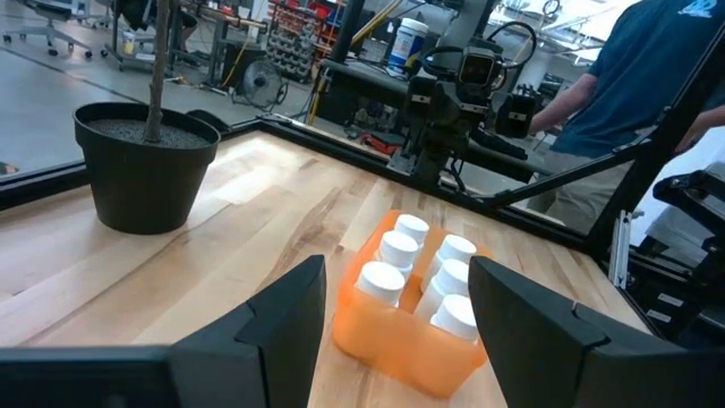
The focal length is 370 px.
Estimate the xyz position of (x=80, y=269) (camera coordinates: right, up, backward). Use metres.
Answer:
(-0.234, -0.050, -0.298)

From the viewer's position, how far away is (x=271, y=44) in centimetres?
396.4

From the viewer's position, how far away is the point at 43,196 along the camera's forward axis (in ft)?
1.18

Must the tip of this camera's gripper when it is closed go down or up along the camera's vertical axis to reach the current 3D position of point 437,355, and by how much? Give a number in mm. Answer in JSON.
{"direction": "down", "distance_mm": 92}

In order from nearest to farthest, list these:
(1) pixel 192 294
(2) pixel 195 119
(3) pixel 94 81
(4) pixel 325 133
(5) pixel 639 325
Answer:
(1) pixel 192 294 < (2) pixel 195 119 < (5) pixel 639 325 < (4) pixel 325 133 < (3) pixel 94 81

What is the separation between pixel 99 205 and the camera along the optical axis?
0.34 m

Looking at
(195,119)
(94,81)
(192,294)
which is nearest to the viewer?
(192,294)

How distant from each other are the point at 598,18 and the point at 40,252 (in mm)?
4741

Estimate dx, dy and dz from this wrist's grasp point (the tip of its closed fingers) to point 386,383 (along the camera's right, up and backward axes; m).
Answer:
(0.007, -0.122, -0.185)

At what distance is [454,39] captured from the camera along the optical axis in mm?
1427

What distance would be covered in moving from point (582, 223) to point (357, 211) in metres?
0.58

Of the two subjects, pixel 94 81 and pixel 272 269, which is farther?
pixel 94 81

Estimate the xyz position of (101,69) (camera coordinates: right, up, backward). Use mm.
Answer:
(-2591, 1357, -3555)

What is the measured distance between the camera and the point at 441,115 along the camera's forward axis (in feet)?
2.25

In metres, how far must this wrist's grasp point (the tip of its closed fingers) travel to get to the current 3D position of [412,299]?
0.30

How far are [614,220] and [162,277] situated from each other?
78.0 centimetres

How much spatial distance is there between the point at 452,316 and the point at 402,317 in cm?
3.7

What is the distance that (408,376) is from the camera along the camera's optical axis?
29.3 cm

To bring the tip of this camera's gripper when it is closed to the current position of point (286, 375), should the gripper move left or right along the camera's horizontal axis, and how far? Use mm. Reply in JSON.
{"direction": "left", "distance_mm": 25}

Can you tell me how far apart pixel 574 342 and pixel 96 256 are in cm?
37.0

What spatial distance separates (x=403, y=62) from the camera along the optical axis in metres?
1.66

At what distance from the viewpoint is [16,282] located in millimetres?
269

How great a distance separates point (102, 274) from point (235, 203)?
193 millimetres

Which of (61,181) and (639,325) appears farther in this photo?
(639,325)

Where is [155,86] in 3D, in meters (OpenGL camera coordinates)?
(-0.198, 0.115, -0.343)

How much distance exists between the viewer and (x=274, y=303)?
74 mm

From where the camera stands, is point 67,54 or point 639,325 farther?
point 67,54
